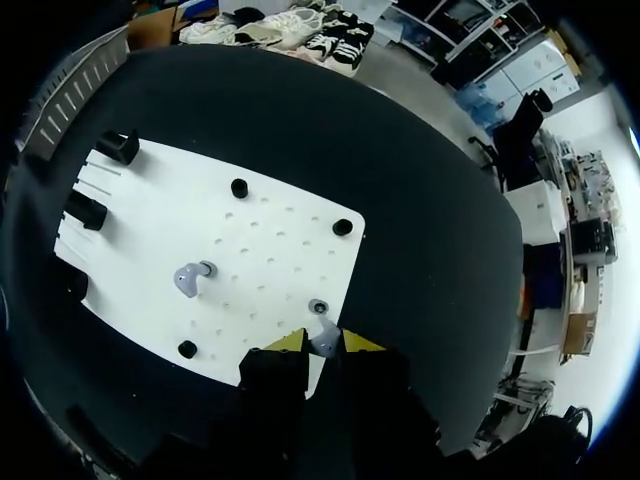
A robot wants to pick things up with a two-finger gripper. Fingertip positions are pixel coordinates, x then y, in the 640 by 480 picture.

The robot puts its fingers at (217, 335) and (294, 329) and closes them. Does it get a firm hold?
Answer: No

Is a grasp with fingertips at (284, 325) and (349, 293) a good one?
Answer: Yes

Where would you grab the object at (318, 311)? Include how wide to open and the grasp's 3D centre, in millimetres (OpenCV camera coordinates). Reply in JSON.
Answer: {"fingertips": [[288, 316], [344, 295]], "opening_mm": 44, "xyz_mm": [-5, 39, 146]}

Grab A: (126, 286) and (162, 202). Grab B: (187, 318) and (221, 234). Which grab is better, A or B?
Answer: B

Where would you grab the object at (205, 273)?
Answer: [[177, 261], [223, 289]]

